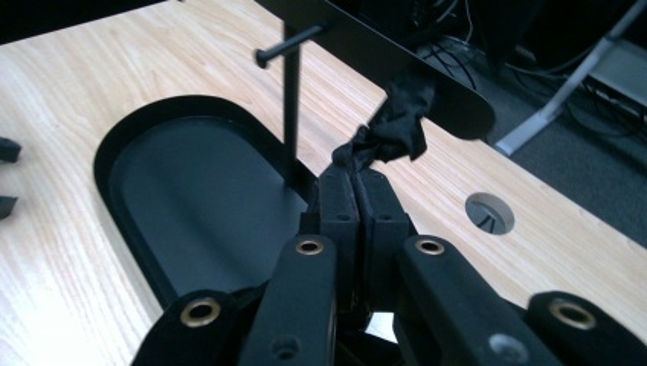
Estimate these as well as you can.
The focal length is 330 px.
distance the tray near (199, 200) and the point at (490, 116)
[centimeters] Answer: 25
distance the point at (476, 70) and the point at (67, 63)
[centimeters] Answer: 169
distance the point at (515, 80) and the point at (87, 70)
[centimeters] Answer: 178
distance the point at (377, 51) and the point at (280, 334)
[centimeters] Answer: 13
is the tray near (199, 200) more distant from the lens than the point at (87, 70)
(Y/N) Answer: N
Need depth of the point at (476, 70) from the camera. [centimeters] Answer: 164
